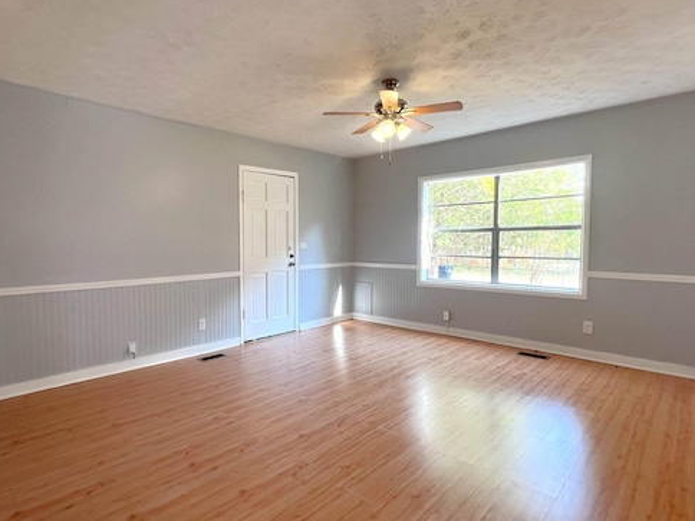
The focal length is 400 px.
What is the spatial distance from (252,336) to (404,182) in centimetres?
313

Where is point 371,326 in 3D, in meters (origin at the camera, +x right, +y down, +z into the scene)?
(0.33, 1.01, 6.14)

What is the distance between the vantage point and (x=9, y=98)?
302 centimetres

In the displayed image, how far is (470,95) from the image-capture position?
3.78 metres

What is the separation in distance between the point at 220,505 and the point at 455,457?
1421 millimetres

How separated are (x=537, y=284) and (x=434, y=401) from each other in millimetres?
2416

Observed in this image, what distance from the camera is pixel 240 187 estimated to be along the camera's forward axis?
4.87 m

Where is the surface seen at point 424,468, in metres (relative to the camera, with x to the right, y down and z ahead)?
(0.43, 1.21, 2.38)

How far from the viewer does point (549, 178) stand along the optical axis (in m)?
4.88

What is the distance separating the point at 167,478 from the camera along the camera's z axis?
2.15 meters

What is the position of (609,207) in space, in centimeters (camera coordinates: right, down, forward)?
(272, -56, 447)

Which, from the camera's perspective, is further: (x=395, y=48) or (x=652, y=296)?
(x=652, y=296)

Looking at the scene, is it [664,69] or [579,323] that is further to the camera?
[579,323]

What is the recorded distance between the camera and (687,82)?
12.3 feet

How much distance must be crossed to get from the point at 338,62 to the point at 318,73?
0.80 feet

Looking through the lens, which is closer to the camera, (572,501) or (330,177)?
(572,501)

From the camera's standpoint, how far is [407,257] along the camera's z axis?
19.7 feet

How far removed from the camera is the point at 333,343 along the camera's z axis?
509 cm

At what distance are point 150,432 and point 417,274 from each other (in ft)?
13.6

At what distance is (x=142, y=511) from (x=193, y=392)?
1534 millimetres

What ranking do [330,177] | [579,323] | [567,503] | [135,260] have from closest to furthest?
[567,503]
[135,260]
[579,323]
[330,177]

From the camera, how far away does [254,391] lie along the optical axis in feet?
11.3

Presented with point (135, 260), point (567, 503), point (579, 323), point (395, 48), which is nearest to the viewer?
point (567, 503)
